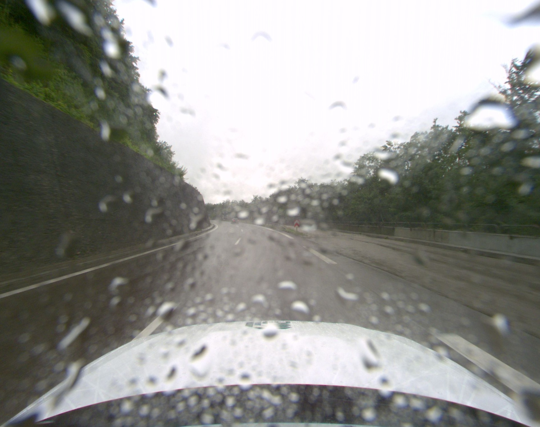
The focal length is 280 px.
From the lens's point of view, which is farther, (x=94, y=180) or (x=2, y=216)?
(x=94, y=180)

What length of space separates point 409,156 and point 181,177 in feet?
104

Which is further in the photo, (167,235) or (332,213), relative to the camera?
(332,213)

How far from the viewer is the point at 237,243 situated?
1731 centimetres

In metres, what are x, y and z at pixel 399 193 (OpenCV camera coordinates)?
(15.08, -2.24, 32.50)

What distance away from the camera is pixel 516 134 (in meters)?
22.1

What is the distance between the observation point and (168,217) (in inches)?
873

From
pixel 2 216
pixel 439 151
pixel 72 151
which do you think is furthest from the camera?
pixel 439 151

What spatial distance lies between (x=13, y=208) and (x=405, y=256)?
43.8 ft

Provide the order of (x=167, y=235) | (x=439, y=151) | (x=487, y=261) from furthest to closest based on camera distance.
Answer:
(x=439, y=151) > (x=167, y=235) > (x=487, y=261)

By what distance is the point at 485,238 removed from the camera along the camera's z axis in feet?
41.9

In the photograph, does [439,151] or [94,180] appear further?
[439,151]

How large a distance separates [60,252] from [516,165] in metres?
27.9

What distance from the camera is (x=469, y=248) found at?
1278 cm

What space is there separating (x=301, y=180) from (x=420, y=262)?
59.8 ft

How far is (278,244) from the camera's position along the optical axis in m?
26.8

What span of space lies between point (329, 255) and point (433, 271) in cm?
397

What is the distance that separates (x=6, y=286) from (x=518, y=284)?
11876mm

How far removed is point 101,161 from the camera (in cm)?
1398

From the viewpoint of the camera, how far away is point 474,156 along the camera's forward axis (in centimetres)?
2849

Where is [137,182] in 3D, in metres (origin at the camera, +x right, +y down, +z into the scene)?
(-8.68, -1.99, 17.77)

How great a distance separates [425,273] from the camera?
7355 mm

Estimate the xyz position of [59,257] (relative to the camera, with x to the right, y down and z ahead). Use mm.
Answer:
(-7265, 1496, 9339)
